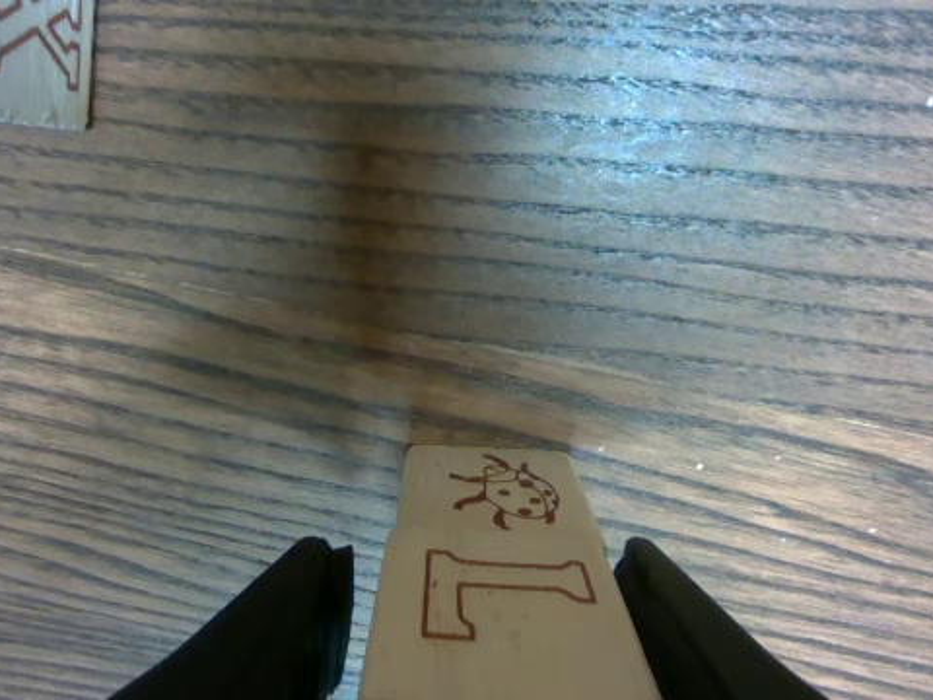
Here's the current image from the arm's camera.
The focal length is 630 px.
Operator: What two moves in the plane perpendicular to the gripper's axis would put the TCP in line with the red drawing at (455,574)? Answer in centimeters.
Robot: right 0.0, then up 1.6
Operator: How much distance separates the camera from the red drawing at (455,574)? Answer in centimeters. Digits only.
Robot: 7.4
